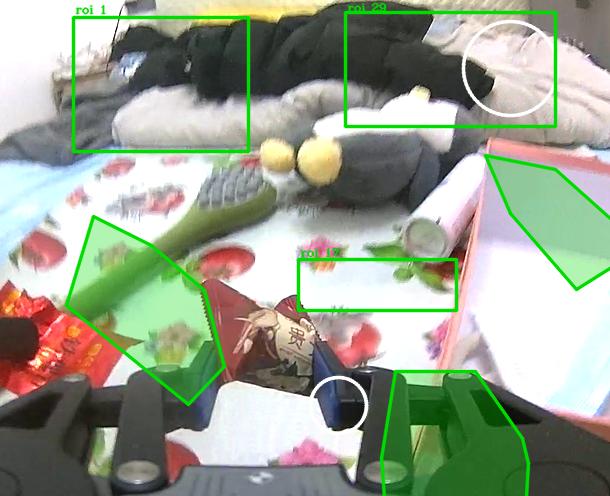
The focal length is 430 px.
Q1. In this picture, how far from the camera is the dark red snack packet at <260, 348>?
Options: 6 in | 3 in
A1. 6 in

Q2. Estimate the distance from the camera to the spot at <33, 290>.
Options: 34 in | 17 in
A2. 17 in

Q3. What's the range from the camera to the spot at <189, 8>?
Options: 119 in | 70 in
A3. 70 in

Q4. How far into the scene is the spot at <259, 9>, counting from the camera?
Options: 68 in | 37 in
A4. 68 in

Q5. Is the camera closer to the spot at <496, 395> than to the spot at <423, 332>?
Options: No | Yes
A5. Yes

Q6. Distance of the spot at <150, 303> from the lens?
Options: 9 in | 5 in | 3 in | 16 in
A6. 16 in

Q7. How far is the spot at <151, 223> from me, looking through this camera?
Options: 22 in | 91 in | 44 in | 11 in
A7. 22 in

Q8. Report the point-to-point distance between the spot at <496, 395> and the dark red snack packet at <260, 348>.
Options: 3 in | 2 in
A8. 3 in

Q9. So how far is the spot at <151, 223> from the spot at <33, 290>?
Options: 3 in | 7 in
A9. 7 in

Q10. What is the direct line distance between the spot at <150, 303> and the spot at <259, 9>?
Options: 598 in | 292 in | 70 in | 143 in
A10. 70 in

